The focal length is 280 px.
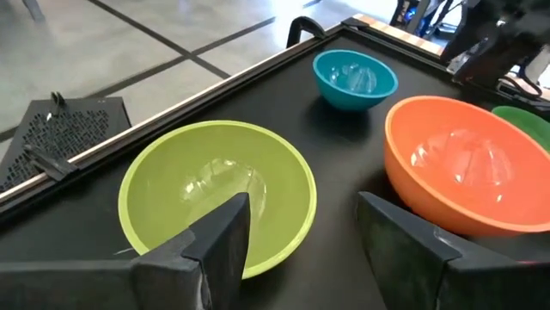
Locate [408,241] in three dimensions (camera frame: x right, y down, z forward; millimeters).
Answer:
(33, 21, 70)

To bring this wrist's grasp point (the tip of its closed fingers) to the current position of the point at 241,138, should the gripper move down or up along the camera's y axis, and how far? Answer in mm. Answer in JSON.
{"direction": "up", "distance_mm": 44}

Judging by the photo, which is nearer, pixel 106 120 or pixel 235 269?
pixel 235 269

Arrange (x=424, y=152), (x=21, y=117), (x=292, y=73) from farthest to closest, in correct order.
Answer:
(x=21, y=117), (x=292, y=73), (x=424, y=152)

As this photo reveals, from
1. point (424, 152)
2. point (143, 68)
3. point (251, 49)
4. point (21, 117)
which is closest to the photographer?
point (424, 152)

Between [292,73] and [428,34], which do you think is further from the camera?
[428,34]

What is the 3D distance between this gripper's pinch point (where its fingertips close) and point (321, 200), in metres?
0.297

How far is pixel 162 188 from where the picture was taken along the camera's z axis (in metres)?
0.319

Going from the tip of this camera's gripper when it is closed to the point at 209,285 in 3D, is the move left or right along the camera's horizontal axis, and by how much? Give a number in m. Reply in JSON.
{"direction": "left", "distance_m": 0.026}

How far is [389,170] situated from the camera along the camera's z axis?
37.3cm

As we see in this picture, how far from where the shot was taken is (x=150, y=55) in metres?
2.394

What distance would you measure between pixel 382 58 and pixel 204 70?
1.917 meters

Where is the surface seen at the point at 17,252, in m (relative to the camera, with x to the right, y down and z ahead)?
(-0.281, 0.103, 0.298)

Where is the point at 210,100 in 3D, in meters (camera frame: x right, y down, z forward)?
(-0.122, -0.103, 0.500)

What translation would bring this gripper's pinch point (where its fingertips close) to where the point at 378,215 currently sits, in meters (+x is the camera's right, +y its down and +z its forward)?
(0.021, -0.001, -0.025)

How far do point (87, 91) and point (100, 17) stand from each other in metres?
1.245

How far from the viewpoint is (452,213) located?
0.998 ft

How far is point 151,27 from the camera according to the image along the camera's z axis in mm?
2718

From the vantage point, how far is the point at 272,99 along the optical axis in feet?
1.777

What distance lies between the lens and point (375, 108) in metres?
0.564

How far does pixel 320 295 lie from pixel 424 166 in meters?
0.272

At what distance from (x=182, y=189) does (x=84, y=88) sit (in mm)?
2177

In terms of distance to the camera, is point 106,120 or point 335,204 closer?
point 335,204

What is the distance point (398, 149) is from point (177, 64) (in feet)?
7.629

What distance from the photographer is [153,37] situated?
261.4cm

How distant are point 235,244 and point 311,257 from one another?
0.281 m

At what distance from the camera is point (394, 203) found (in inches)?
16.20
